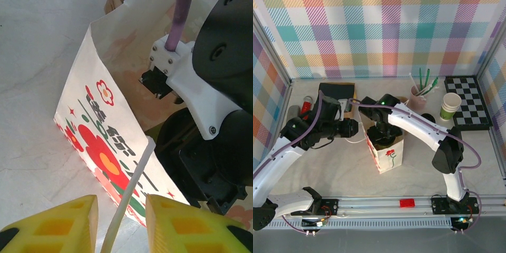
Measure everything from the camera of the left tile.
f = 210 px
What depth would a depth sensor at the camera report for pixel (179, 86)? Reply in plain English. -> Looks like 145 millimetres.
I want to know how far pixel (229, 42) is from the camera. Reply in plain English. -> Somewhere near 72 millimetres.
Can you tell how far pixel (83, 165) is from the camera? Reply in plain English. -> About 357 millimetres from the camera.
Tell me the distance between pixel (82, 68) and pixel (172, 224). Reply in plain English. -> Around 155 millimetres, point to point.
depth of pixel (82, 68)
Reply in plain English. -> Close to 185 millimetres.
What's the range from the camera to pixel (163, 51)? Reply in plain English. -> Its depth is about 144 millimetres.
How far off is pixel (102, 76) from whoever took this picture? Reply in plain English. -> Pixel (102, 76) sits about 162 millimetres away.
